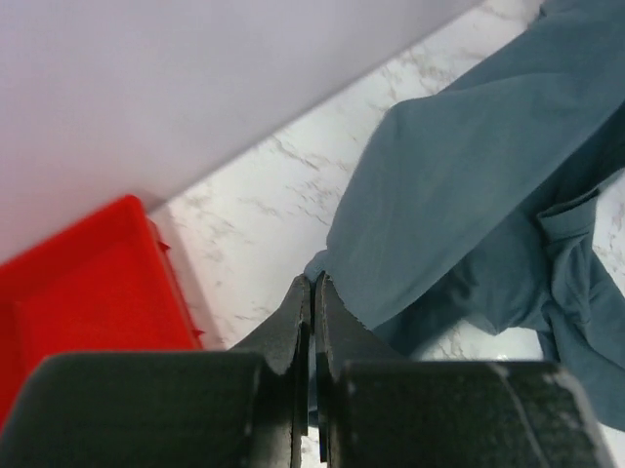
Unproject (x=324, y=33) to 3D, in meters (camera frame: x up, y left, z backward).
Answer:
(0.282, -0.009, -0.531)

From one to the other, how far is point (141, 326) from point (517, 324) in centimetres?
50.5

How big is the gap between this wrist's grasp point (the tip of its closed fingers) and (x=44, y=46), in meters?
0.394

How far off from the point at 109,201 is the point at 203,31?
285 mm

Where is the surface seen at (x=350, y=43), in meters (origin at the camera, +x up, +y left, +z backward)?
(0.289, -0.048, -0.571)

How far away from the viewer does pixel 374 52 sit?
614 millimetres

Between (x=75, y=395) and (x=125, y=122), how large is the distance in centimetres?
51.8

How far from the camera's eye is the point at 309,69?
568 mm

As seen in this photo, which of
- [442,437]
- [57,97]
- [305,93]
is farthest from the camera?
[305,93]

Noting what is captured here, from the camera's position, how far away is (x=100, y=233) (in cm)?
56.8

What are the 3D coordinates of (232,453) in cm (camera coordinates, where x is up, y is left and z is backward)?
(-1.8, 0.7, -3.0)

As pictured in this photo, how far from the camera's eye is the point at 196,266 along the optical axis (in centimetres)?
57.5

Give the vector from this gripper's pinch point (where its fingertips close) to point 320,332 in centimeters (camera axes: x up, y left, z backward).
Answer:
(-0.5, -0.2, 5.9)

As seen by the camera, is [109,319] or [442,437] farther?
[109,319]

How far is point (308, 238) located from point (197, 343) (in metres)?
0.206

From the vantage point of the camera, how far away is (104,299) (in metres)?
0.578

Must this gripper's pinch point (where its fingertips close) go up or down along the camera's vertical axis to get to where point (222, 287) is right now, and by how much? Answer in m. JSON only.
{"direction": "down", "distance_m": 0.057}

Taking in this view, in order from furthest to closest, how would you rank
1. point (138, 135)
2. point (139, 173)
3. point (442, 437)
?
point (139, 173)
point (138, 135)
point (442, 437)

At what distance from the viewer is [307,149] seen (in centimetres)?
61.2

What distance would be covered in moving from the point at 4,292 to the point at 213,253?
1.061 feet

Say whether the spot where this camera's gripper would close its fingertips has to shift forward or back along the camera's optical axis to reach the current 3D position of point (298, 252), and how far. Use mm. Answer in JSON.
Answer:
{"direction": "forward", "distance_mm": 406}

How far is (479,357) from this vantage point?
1.33 inches

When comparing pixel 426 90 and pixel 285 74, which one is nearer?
pixel 285 74

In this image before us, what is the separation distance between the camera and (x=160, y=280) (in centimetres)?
48.9

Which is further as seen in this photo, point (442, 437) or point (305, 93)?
point (305, 93)

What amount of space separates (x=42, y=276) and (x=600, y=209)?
80.8 centimetres

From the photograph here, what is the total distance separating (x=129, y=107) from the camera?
462mm
